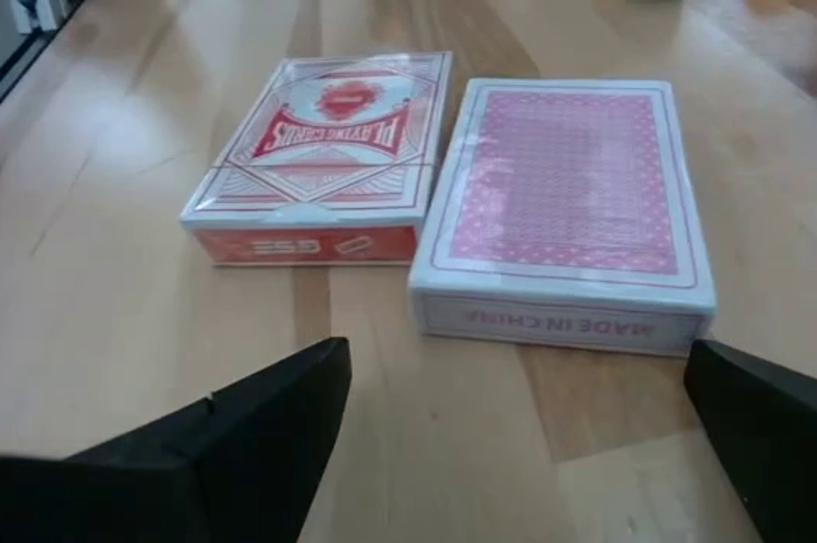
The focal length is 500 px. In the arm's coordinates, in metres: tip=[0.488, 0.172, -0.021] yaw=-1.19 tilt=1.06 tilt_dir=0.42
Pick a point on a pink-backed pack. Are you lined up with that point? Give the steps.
Pink-backed pack: at (561, 213)
Going straight down, the gripper lands at: (524, 377)
Offset right in the image ≈ 0.012 m
Offset up in the image ≈ 0.034 m
Image right, in the arm's axes = (cos(yaw), sin(yaw)) = (cos(-1.19), sin(-1.19)) = (0.372, -0.928)
Image up, in the arm's axes = (-sin(yaw), cos(yaw)) = (0.928, 0.372)
Move = offset right × image right + offset up × image up = 0.012 × (0.372, -0.928) + 0.034 × (0.928, 0.372) = (0.036, 0.002) m
Goal = tip + move = (0.488, 0.172) + (0.036, 0.002) = (0.524, 0.174) m
Distance to move = √(0.036² + 0.002²) = 0.036 m
Lined up (within 0.02 m)? 0.036 ≥ 0.02, so no
